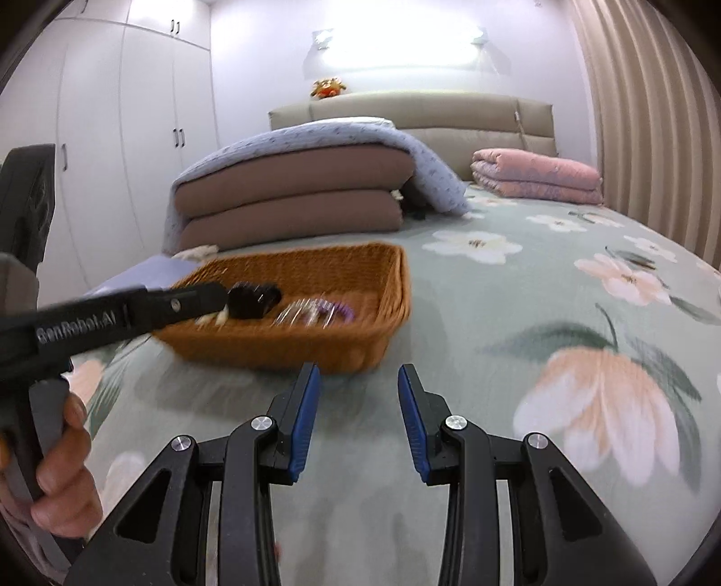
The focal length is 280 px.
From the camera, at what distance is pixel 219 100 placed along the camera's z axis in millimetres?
1489

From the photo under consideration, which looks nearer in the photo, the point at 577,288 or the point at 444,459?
the point at 444,459

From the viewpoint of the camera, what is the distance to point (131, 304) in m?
0.14

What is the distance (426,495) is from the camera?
12.8cm

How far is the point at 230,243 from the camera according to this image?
0.64m

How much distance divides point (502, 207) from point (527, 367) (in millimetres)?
798

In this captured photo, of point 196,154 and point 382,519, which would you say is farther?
point 196,154

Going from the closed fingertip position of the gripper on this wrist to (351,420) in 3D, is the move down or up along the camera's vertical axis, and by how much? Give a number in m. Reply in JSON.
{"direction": "down", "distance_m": 0.050}

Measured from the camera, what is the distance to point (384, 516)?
120mm

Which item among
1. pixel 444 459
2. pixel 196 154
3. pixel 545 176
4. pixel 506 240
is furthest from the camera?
pixel 196 154

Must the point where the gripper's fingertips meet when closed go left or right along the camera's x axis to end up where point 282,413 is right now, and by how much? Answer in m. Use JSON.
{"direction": "left", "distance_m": 0.027}

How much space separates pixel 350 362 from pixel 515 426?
5.29 inches

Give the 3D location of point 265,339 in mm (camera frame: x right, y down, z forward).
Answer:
(-67, 28, 188)

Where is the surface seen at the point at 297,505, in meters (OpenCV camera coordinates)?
(-0.037, 0.123, 0.129)

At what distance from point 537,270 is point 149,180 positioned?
5.532 feet

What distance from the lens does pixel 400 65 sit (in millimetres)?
1323

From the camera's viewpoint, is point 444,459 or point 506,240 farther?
point 506,240

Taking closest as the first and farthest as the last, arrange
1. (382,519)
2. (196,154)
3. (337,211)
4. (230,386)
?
(382,519) → (230,386) → (337,211) → (196,154)

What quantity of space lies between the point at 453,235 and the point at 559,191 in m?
0.88

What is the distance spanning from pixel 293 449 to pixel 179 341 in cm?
21.3

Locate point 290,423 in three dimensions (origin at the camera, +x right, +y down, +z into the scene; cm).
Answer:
(-2.2, 3.9, 8.1)

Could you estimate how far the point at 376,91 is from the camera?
1429 mm

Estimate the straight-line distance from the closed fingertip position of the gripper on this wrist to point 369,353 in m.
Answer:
0.08

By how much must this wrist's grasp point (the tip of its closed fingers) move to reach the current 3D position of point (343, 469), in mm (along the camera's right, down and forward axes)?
(-11, 70, 22)

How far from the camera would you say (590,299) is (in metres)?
0.27

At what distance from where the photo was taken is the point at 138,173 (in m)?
0.98

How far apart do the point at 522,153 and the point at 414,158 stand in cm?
75.0
